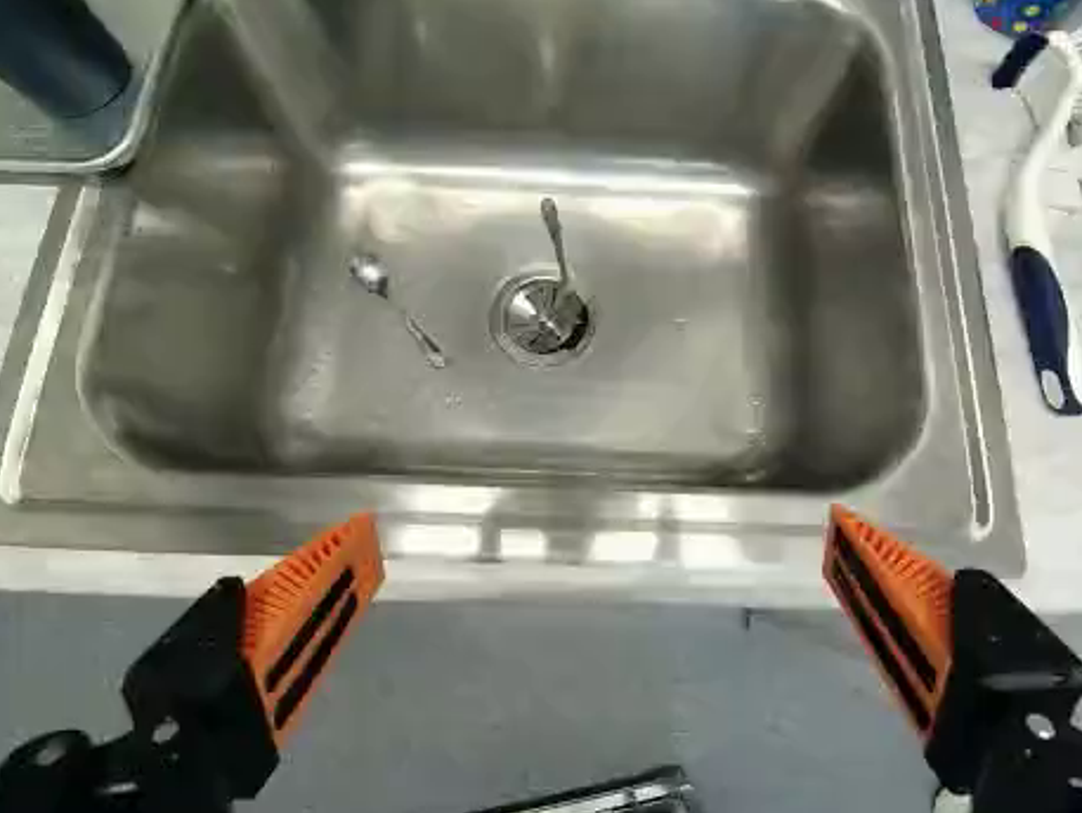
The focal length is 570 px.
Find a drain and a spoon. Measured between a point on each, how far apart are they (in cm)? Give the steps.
Drain: at (542, 334), depth ≈ 59.0 cm
Spoon: at (369, 270), depth ≈ 58.3 cm
Gap in the image plane ≈ 18.9 cm
Depth gap = 59.0 - 58.3 = 0.7 cm
Total distance = sqrt(gap in the image plane^2 + depth gap^2) = sqrt(18.9^2 + 0.7^2) = 18.9 cm
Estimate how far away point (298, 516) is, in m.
0.328
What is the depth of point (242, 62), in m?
0.472
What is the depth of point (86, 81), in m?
0.368
